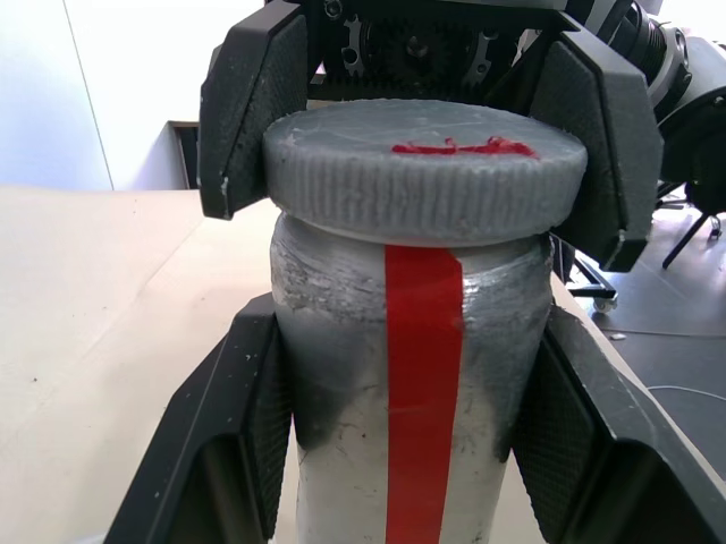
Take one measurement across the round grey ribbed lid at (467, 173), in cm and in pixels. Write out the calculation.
True span ≈ 4.4 cm
Opposite edges: (265, 168), (581, 176)
Span in pixels = sqrt((581 - 265)^2 + (176 - 168)^2) = 316 px
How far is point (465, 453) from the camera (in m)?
0.071
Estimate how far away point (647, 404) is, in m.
0.060
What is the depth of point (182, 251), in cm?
49.7
